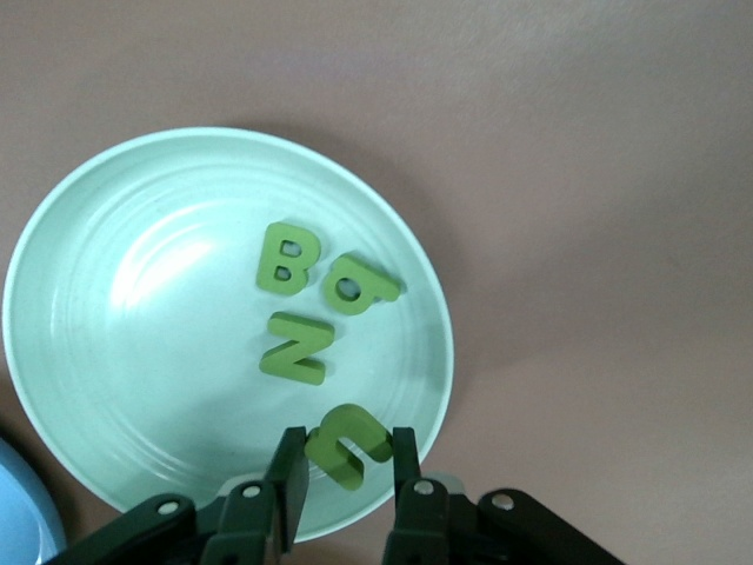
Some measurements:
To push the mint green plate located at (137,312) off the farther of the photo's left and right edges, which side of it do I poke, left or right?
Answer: left
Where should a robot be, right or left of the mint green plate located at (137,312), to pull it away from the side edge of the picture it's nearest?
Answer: right
